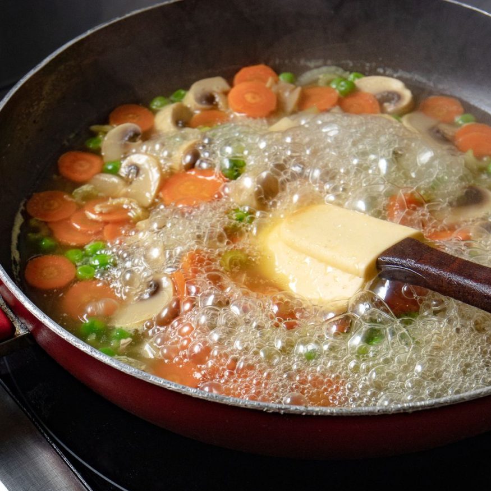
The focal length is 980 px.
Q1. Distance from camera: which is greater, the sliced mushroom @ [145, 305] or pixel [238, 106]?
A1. That would be pixel [238, 106].

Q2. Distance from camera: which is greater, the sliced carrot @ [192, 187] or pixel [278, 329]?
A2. That would be the sliced carrot @ [192, 187].

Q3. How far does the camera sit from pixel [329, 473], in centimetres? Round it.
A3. About 42 centimetres from the camera.

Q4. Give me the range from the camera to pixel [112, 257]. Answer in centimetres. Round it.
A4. I'd say 49 centimetres.

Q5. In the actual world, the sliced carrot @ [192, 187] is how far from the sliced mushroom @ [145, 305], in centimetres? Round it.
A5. ~8 centimetres

